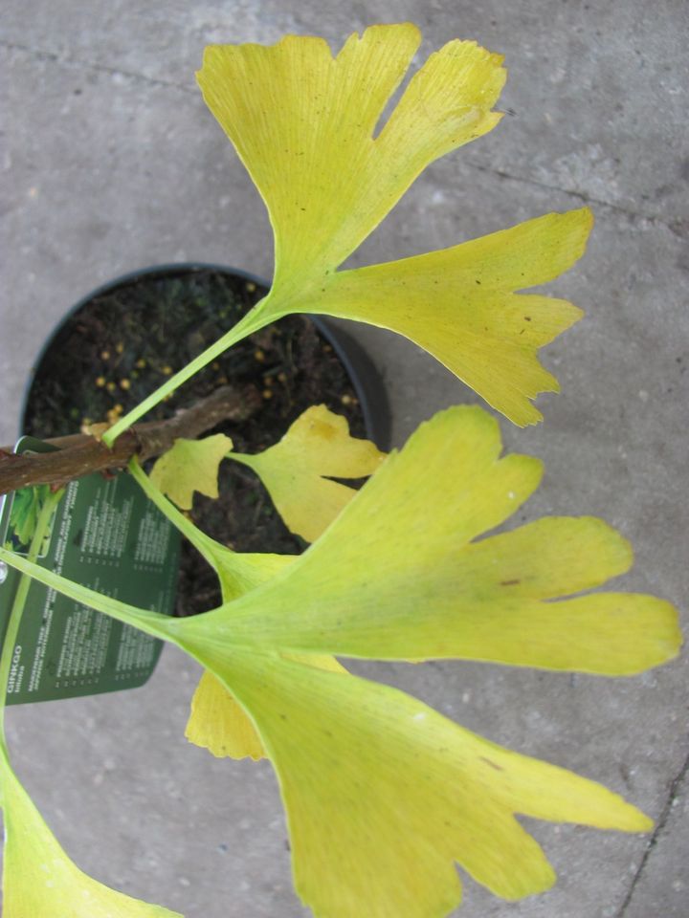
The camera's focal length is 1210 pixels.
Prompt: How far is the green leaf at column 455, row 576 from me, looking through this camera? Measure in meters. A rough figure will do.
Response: 0.19 m

